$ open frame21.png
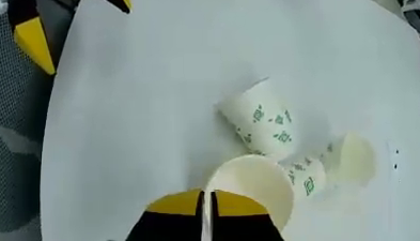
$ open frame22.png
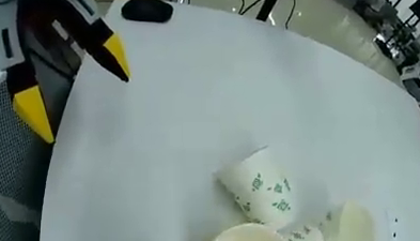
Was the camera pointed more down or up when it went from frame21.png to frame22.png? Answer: up
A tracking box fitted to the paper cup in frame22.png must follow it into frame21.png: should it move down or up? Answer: up
